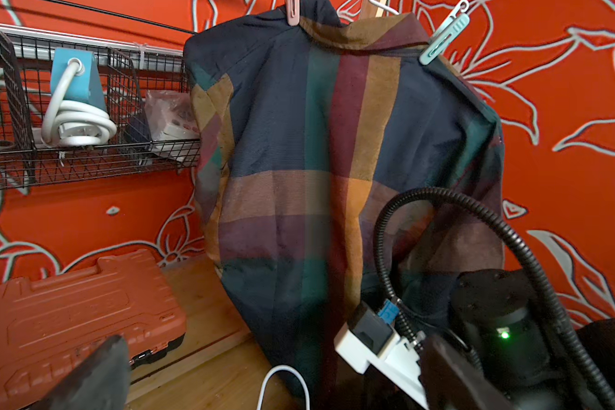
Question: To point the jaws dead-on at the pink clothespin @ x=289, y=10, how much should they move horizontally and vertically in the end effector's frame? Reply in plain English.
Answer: It's 1.3 centimeters to the right and 8.2 centimeters up.

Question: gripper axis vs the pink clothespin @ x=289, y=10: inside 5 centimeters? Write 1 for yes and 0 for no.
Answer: 0

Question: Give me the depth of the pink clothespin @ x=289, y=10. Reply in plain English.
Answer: Estimated at 33.4 centimeters.

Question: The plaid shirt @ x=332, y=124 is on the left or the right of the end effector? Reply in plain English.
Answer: Right, no doubt.

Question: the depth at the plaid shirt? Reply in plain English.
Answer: About 35.8 centimeters from the camera.

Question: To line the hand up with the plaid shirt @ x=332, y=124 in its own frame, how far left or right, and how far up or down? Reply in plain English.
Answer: To line the gripper up with the plaid shirt @ x=332, y=124 in its own frame, it should move 6.3 centimeters to the right and 2.8 centimeters down.

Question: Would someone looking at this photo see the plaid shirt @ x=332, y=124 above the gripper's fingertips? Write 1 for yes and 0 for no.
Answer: 1.

